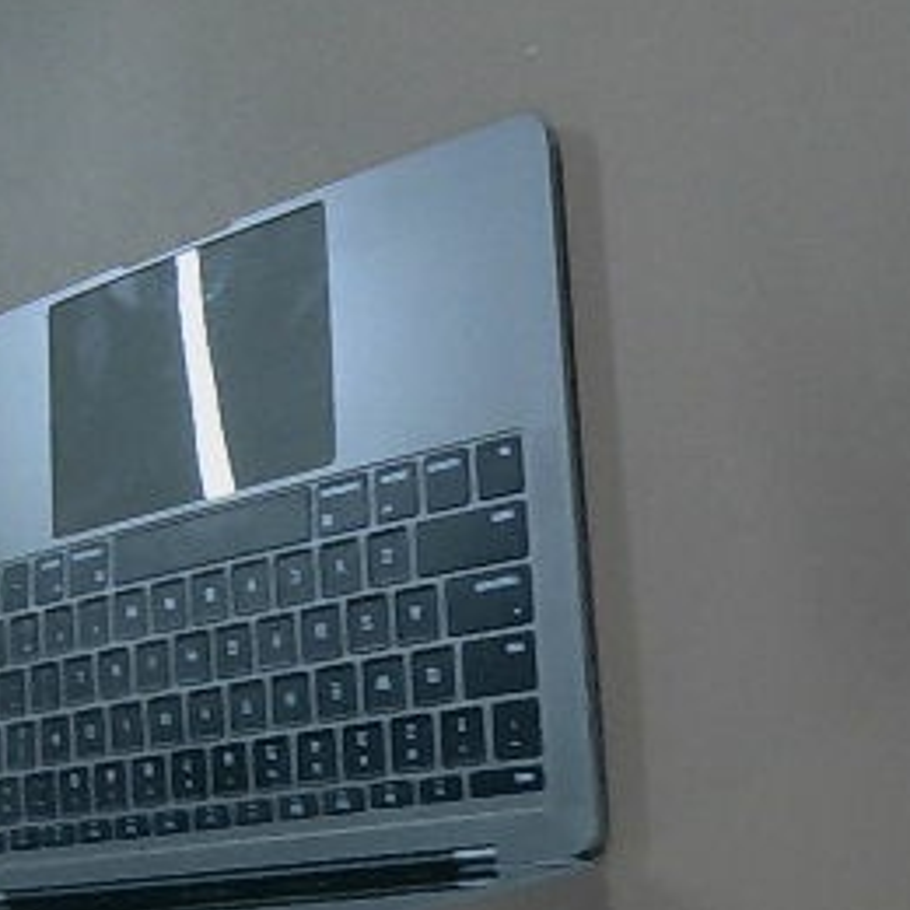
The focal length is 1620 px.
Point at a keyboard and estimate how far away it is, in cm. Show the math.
Location: (306, 652)
Edge pixels: (217, 509), (257, 829)
Apparent size = sqrt((257 - 217)^2 + (829 - 509)^2) = 322 px
True size: about 10.3 cm
Distance = focal length * true size / apparent size = 1620 * 10.3 / 322 = 51.8 cm
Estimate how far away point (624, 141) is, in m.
0.452
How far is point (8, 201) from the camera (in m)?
0.605
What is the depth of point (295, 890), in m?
0.489
